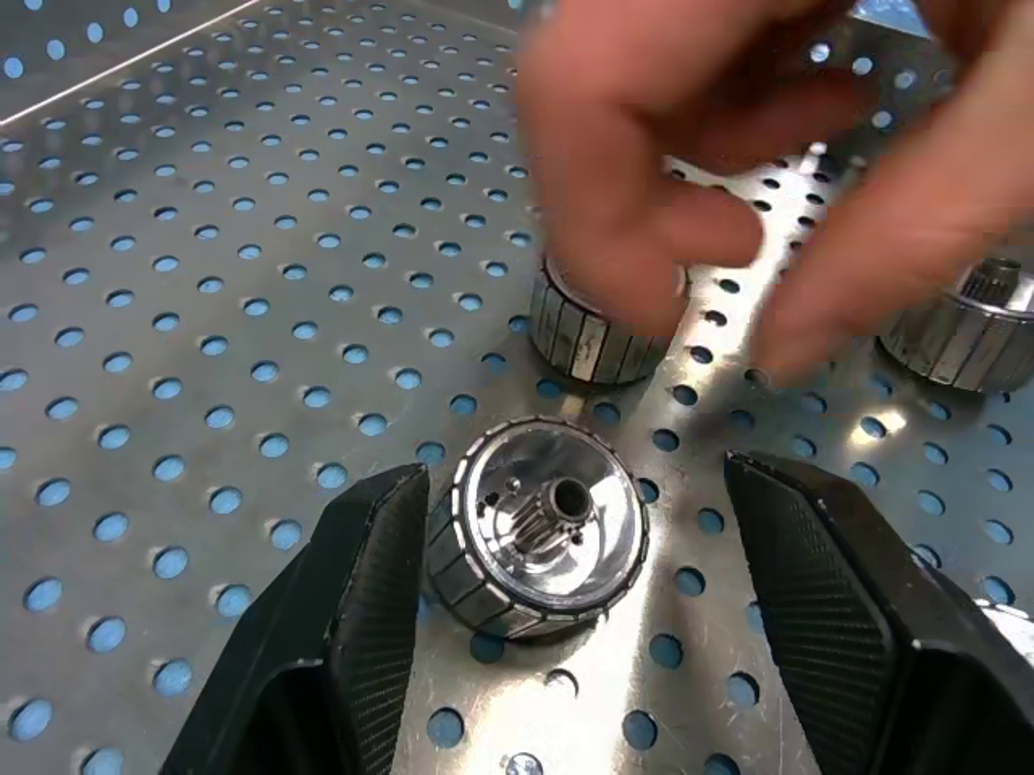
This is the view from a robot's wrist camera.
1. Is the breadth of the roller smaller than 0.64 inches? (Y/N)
N
